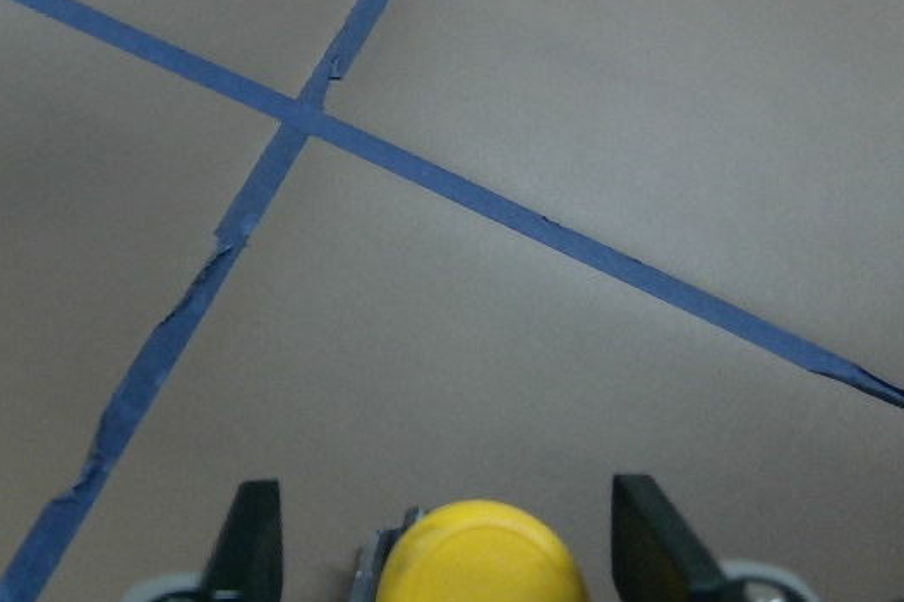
The lateral shift required before the jaws line up with the yellow button is 0.5cm right.
The distance between the camera and the yellow button comes out to 13.4cm.
